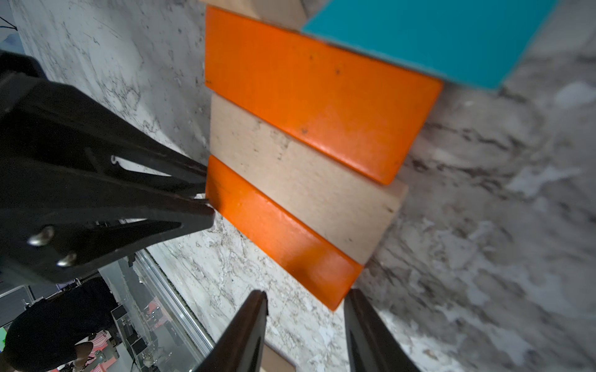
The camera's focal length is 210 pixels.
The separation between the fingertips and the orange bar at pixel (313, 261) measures 1.1 in.
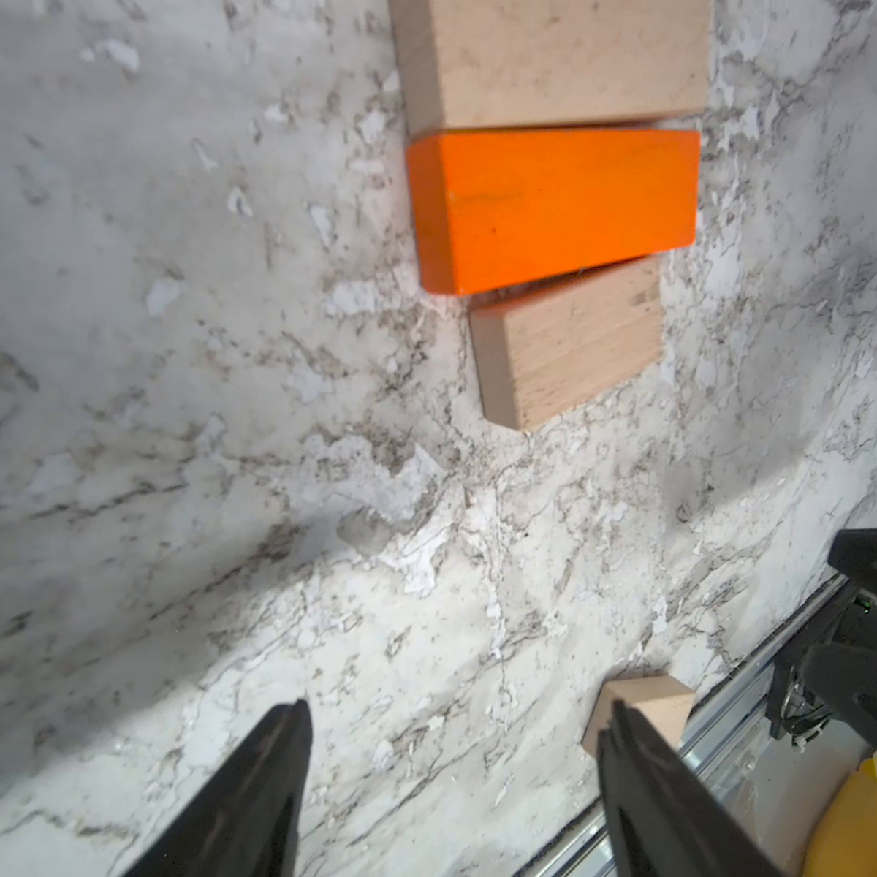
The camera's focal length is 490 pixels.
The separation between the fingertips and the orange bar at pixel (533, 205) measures 4.1 in.
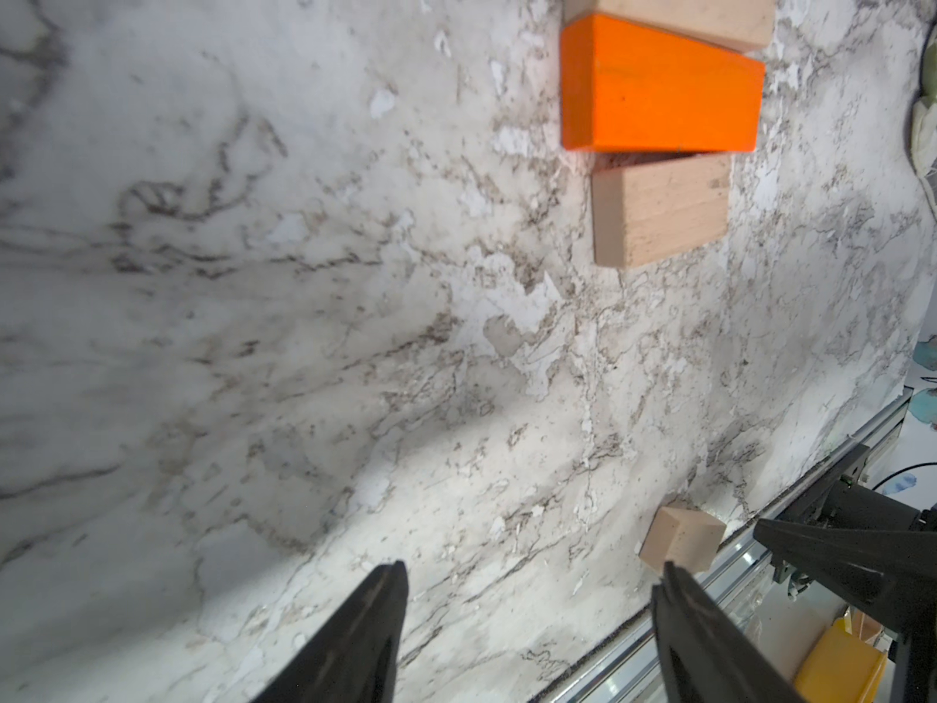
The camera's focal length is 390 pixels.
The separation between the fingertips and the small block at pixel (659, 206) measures 4.4 in.
